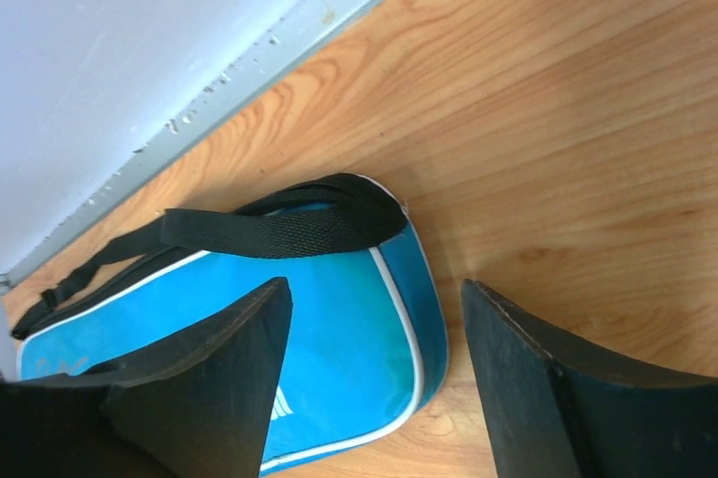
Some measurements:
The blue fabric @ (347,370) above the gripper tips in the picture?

no

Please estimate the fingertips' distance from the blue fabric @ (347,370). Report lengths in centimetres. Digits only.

3.9

